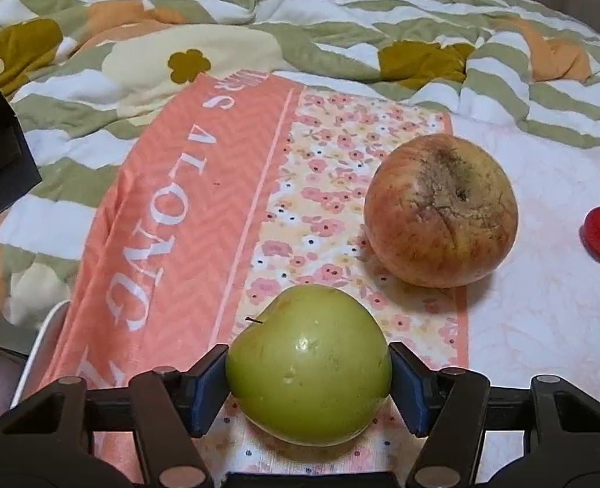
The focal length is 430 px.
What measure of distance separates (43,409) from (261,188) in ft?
0.574

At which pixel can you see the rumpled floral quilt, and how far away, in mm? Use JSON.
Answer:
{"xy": [254, 2], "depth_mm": 757}

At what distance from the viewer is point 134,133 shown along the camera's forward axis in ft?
1.815

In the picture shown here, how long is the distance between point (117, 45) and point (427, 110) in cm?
54.8

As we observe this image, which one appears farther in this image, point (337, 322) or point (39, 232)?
point (39, 232)

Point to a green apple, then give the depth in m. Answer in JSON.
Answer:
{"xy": [310, 365], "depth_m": 0.117}

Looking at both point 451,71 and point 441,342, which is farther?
point 451,71

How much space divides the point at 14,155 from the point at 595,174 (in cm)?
70.2

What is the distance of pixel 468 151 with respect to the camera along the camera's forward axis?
18.0 centimetres

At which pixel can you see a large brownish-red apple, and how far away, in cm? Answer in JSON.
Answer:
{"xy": [440, 211], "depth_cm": 16.5}

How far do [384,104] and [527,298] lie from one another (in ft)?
0.551

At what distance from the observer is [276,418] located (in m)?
0.118

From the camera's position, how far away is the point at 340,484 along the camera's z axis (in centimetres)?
6.1

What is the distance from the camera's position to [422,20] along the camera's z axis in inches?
30.10

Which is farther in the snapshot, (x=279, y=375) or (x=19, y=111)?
(x=19, y=111)

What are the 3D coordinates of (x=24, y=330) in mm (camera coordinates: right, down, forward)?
(-367, 112, 485)

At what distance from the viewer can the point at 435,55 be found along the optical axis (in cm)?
65.2

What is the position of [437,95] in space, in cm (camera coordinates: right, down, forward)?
(18.8, -20.5, 55.1)

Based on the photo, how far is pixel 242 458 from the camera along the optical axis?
0.155m

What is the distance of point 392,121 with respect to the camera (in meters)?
0.282
